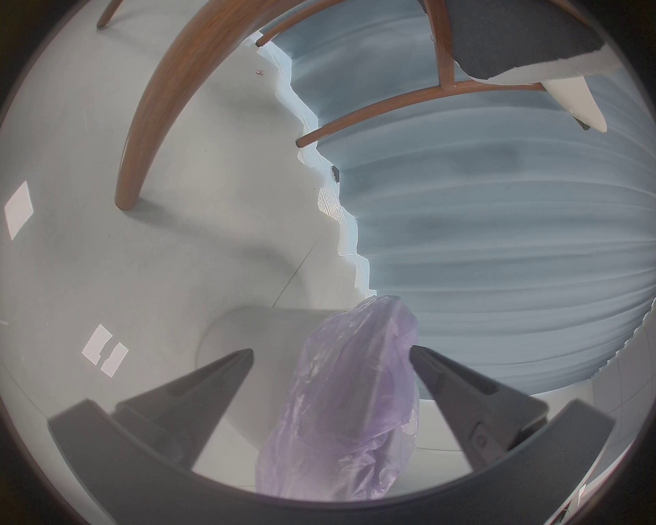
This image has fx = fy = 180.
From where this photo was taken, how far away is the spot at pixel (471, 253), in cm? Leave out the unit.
52.2
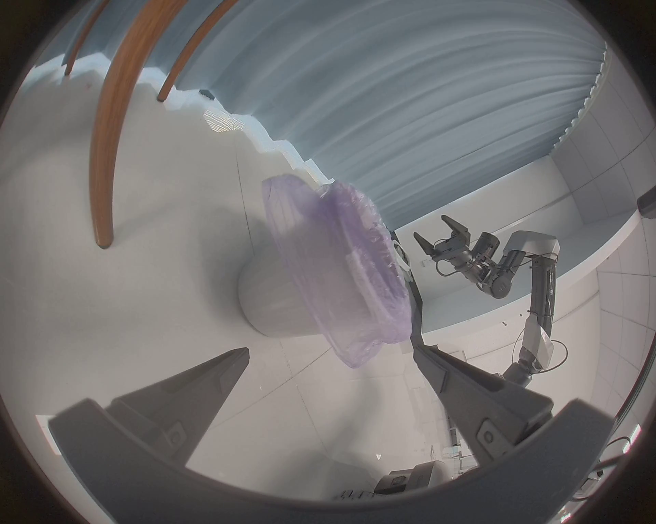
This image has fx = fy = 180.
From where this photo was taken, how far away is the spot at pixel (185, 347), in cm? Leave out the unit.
20.1
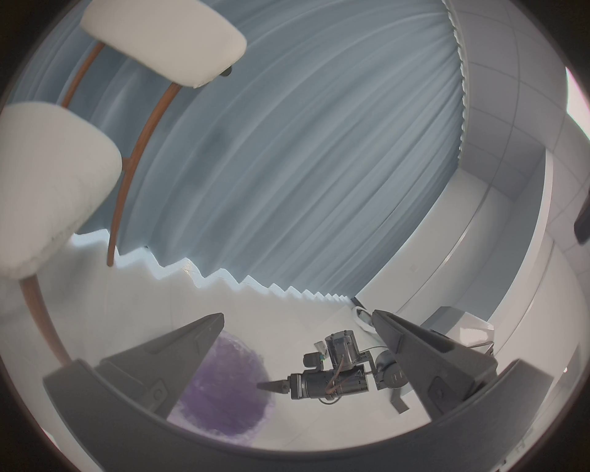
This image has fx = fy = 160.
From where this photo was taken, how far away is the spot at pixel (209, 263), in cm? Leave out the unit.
72.2
